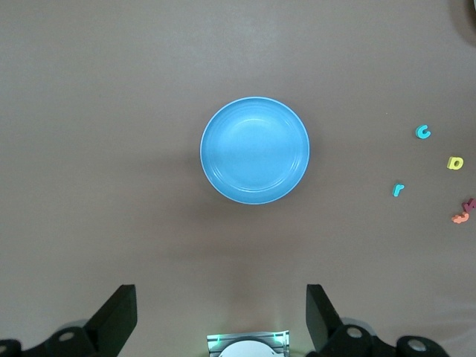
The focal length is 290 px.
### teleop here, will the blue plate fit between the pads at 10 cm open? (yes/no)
no

